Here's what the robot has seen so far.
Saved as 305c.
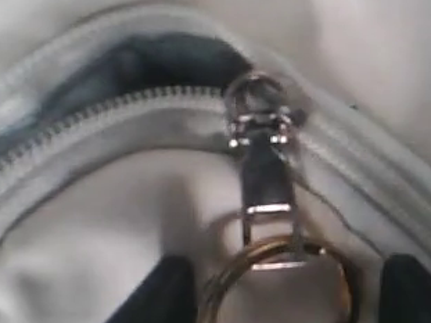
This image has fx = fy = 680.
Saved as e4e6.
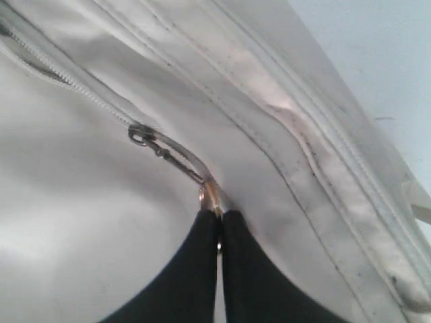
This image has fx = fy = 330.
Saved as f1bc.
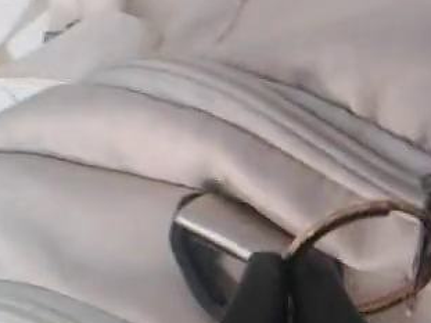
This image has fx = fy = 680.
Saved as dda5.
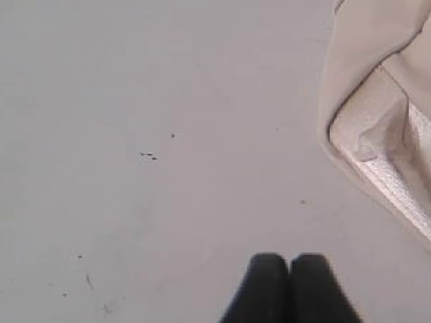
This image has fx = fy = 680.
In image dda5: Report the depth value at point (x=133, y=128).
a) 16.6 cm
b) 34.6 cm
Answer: b
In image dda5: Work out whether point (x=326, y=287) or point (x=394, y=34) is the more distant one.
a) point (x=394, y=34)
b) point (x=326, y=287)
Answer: a
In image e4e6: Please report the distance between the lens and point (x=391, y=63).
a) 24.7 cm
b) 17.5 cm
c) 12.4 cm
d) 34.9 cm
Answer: a
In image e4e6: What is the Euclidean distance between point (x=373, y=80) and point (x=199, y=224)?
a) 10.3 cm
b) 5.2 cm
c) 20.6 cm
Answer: c
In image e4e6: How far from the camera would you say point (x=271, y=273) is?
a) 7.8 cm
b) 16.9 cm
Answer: a
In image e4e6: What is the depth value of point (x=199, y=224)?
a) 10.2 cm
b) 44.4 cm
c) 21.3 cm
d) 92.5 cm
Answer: a
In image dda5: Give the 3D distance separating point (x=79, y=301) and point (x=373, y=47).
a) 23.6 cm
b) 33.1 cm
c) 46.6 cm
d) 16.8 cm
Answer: d
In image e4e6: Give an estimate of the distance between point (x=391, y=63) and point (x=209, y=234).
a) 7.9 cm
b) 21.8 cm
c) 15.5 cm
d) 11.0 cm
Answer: b
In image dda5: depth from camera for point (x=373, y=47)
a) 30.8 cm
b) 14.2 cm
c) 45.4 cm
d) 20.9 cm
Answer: a
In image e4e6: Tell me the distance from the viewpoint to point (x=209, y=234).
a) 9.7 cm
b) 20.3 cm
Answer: a
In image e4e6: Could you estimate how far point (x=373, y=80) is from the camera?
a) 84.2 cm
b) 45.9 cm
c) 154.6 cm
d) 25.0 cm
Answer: d
